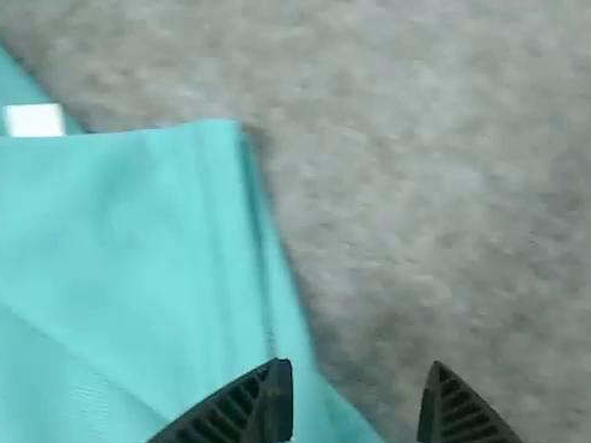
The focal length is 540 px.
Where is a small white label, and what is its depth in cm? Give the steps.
Pixel: (32, 120)
Edges: (5, 122), (64, 119)
Size in the image = √((64 - 5)² + (122 - 119)²) = 59 px
True size ≈ 1.7 cm
Depth = focal length · true size / size in the image = 540 · 1.7 / 59 = 15.6 cm
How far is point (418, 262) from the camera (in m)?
0.19
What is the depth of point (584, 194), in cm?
19.8
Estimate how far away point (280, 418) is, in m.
0.12
